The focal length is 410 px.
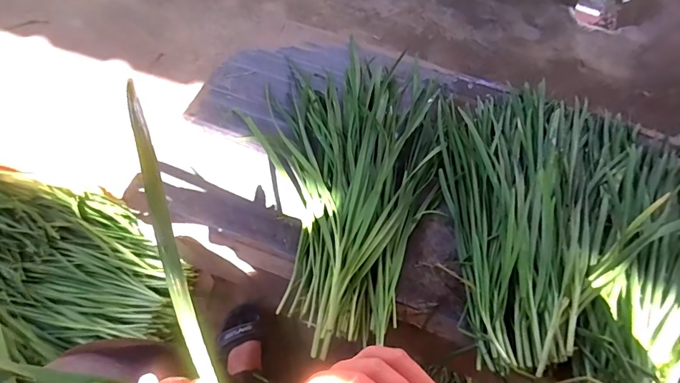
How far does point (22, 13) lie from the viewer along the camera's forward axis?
107.0cm

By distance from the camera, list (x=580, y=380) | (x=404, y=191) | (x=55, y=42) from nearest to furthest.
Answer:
1. (x=580, y=380)
2. (x=404, y=191)
3. (x=55, y=42)

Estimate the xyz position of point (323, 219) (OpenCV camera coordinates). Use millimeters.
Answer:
(-19, 31, 471)

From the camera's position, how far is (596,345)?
40.4 cm

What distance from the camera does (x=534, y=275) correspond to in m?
0.443

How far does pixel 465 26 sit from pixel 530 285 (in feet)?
3.002

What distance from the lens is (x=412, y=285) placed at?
0.488 meters

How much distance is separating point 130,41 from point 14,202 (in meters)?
0.476

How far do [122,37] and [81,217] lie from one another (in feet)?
1.711

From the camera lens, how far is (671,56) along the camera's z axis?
111.8 cm

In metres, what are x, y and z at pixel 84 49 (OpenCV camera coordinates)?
(-0.623, -0.347, 1.008)

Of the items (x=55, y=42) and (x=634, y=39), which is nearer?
(x=55, y=42)

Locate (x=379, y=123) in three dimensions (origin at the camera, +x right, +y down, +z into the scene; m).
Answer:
(0.053, -0.091, 0.548)

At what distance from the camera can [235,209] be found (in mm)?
523

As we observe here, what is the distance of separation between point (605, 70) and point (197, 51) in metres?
1.042

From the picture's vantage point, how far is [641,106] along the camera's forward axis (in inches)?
41.33

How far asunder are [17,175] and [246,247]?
63.2 cm

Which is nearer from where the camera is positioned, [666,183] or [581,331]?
[581,331]

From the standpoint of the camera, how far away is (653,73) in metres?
1.097

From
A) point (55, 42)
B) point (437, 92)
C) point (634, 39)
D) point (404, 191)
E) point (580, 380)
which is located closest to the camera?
point (580, 380)

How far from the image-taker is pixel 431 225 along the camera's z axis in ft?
1.736

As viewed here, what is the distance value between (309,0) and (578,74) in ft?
2.447

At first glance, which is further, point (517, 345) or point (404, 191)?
point (404, 191)
